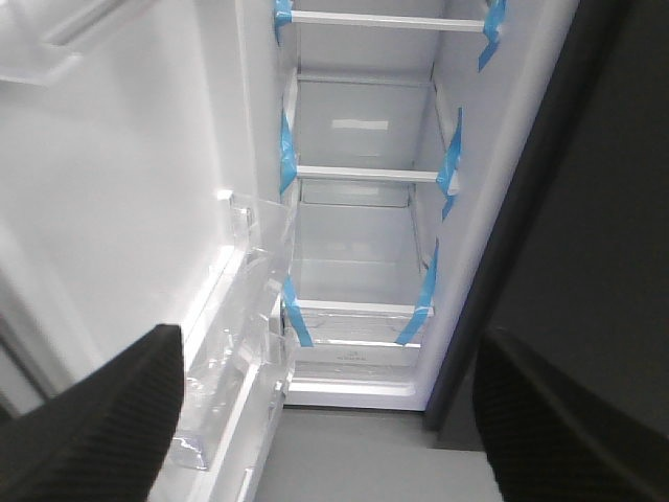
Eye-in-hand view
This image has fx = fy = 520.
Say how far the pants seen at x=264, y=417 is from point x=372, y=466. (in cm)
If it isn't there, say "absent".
absent
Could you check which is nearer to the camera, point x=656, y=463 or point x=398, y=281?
Point x=656, y=463
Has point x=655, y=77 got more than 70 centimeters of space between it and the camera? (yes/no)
No
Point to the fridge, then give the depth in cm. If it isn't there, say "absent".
x=355, y=252, 135.3 centimeters
